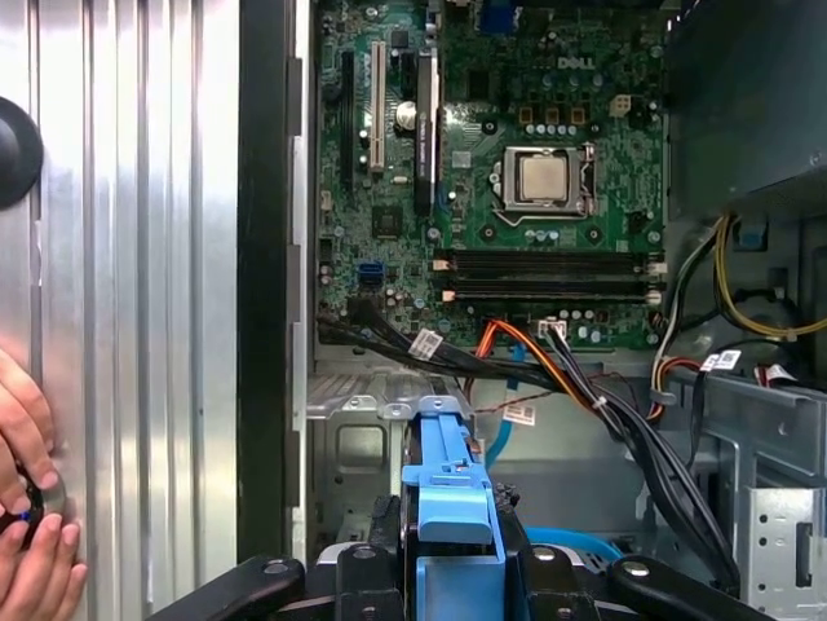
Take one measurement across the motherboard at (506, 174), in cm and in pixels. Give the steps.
True size ≈ 24.2 cm
Edge pixels: (320, 171), (662, 177)
Size in the image = √((662 - 320)² + (177 - 171)²) = 342 px
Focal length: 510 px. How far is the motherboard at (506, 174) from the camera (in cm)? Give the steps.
Depth = focal length × true size / size in the image = 510 × 24.2 / 342 = 36.1 cm
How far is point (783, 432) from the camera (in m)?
0.245
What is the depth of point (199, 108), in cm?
37.4
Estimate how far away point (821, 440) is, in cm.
22.2
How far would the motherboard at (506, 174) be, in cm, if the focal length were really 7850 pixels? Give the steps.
Depth = focal length × true size / size in the image = 7850 × 24.2 / 342 = 555.5 cm
